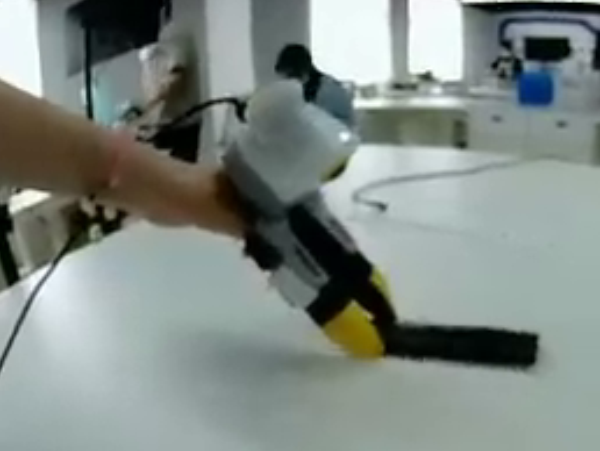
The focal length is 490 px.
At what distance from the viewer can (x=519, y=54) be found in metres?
5.410

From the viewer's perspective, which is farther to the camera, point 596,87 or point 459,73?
point 459,73

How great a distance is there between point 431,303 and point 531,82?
338.8cm

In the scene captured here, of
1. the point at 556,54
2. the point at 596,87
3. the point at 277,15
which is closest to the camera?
the point at 596,87

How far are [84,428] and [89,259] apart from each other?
500 mm

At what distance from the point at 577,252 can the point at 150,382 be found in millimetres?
466

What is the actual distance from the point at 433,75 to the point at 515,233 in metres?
5.829

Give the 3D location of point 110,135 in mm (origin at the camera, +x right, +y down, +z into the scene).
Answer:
(-141, -72, 343)

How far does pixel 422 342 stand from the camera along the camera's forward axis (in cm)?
34.4

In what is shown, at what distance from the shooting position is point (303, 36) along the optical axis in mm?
4542

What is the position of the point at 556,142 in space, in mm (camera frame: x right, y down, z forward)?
(1364, -526, 2465)

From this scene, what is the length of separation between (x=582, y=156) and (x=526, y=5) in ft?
15.192

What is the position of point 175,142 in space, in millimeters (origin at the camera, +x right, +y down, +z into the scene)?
(-716, -487, 2721)

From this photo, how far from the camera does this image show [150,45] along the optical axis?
1896 millimetres

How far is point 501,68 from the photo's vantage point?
5.524 meters

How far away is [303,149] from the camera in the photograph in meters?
0.317

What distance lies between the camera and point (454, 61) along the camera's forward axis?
633.0cm

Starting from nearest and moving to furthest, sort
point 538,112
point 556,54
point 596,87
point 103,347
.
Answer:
point 103,347 → point 538,112 → point 596,87 → point 556,54

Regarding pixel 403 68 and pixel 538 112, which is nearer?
pixel 538 112

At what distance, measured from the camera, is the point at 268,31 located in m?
4.273

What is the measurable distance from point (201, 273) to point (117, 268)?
17.6cm

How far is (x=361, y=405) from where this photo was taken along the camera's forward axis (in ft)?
0.993

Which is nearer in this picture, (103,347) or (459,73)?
(103,347)
